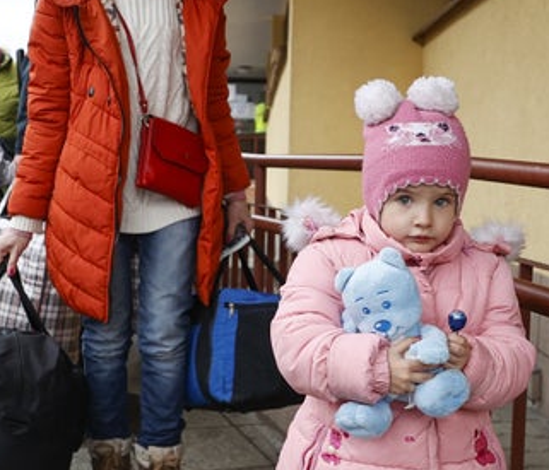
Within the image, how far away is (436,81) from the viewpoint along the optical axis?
1.86 meters

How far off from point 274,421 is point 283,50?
8366 mm

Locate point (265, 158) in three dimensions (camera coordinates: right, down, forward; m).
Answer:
(-0.03, -0.33, 4.31)

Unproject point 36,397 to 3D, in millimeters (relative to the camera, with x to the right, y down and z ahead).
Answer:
(-596, 409, 2501)

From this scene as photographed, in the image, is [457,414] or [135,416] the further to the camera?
[135,416]

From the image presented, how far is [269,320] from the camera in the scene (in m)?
2.77

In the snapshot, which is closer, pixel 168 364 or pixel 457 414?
pixel 457 414

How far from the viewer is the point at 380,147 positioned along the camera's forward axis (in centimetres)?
183

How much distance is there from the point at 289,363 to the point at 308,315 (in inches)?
3.8

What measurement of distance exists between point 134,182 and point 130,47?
0.35 metres

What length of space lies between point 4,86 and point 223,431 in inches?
92.3

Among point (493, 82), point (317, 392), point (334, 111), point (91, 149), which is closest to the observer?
point (317, 392)

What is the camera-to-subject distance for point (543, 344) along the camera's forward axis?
5.12 metres

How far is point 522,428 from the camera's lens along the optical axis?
2.71 metres

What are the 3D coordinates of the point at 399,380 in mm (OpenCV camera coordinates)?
(207, 241, 1618)

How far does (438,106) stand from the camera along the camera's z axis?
185 cm

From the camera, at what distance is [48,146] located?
2.59m

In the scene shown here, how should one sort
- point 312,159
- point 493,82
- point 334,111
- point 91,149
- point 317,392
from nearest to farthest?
point 317,392 → point 91,149 → point 312,159 → point 493,82 → point 334,111

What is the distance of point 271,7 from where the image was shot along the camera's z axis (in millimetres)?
16985

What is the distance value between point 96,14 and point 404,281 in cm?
125

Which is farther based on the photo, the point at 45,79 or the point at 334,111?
the point at 334,111

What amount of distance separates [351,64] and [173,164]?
19.9 feet

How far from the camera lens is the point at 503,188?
577 centimetres
